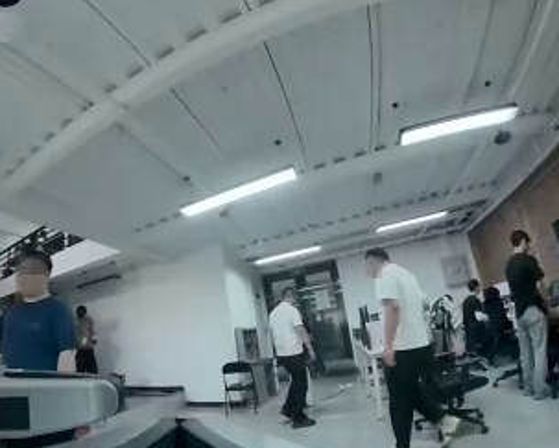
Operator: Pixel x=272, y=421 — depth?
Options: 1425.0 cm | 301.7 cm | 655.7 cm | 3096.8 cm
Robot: 301.7 cm
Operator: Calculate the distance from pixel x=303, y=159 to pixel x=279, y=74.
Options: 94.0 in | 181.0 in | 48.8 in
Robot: 48.8 in
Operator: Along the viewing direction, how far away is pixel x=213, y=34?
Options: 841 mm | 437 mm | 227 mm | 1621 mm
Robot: 1621 mm
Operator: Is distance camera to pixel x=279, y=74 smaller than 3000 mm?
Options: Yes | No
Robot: Yes
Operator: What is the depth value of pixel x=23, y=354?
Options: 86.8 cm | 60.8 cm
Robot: 86.8 cm
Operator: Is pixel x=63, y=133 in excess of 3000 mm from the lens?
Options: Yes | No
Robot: No
